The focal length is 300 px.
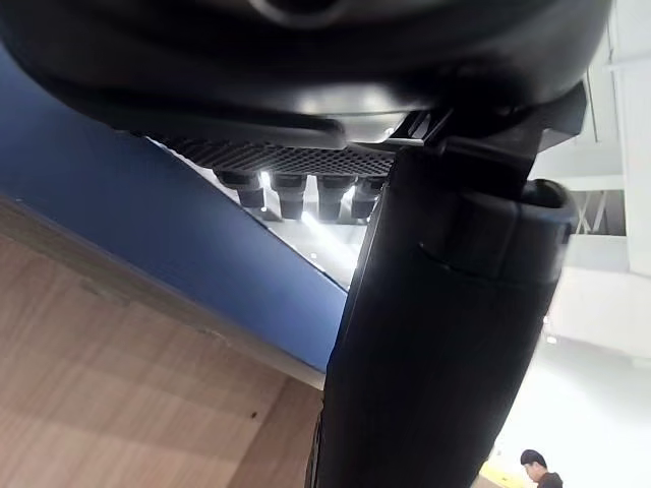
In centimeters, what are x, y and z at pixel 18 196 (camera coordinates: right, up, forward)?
(-6.9, 1.4, 6.6)

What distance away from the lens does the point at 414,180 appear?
46 millimetres

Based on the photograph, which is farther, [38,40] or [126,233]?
[126,233]

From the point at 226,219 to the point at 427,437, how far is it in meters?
0.08

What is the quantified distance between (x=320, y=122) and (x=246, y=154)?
1.28 inches

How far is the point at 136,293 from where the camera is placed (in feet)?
0.32

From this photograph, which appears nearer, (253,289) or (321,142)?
(321,142)

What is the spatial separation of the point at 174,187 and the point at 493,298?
0.282ft

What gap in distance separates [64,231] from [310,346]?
84 millimetres

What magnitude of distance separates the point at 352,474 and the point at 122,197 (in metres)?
0.08

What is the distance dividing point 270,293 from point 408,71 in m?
0.09

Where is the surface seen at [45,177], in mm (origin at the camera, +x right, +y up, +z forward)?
(-65, 18, 67)

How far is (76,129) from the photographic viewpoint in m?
0.08

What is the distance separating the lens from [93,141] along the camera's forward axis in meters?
0.08

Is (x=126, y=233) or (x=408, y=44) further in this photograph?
(x=126, y=233)

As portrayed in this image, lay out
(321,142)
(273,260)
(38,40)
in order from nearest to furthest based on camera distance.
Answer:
(38,40) < (321,142) < (273,260)

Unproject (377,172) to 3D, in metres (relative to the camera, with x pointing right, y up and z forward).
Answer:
(0.012, 0.025, 0.088)

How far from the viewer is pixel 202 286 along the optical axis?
9.1 cm

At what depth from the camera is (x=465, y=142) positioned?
0.04m

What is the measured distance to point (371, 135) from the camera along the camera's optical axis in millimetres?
59

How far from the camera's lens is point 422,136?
0.06 metres

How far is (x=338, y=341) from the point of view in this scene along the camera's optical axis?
0.07 m

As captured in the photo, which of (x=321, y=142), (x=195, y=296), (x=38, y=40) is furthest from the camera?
(x=195, y=296)
